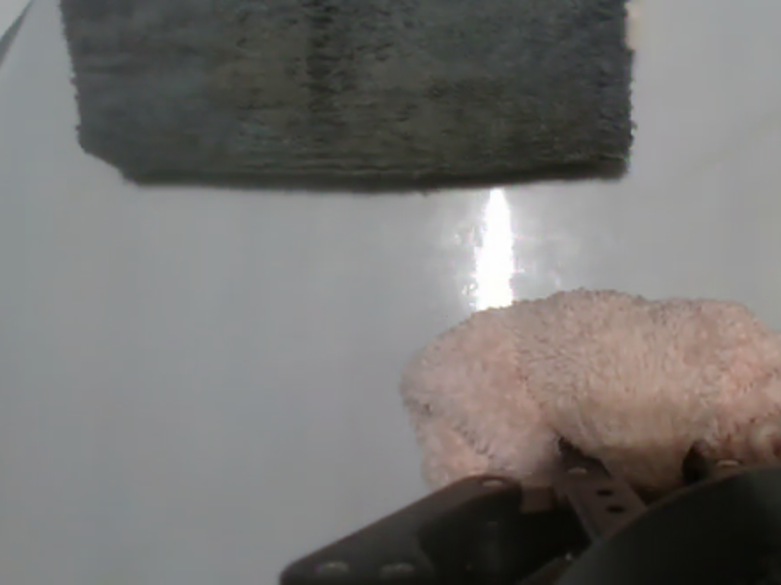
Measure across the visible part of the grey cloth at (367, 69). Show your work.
True size ~ 18.5 cm
Edge pixels: (74, 69), (630, 69)
Size in the image = 630 - 74 = 556 px
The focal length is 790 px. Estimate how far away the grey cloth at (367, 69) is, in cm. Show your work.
Distance = focal length * true size / size in the image = 790 * 18.5 / 556 = 26.3 cm
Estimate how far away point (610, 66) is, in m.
0.259
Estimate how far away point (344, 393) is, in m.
0.292
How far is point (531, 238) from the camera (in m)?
0.296
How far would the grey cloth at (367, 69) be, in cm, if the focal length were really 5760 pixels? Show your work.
Distance = focal length * true size / size in the image = 5760 * 18.5 / 556 = 191.7 cm
